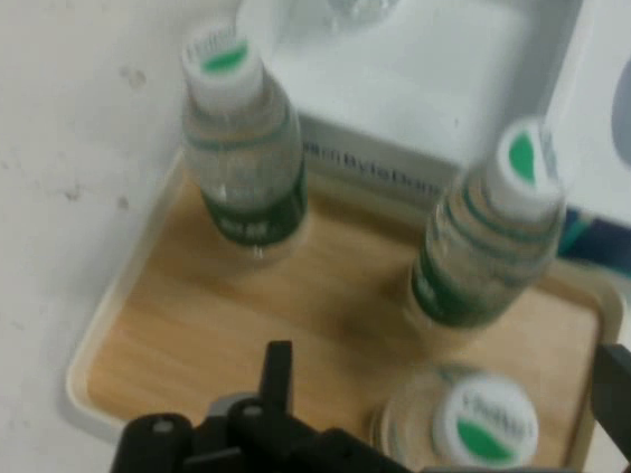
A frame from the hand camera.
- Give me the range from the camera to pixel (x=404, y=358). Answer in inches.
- around 16.5in
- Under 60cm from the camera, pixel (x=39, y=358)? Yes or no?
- yes
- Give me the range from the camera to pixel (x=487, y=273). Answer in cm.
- around 31.0cm
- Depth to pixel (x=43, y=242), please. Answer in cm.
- around 45.6cm
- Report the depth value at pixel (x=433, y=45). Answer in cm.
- around 48.9cm
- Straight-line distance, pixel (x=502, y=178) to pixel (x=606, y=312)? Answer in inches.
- around 8.4in
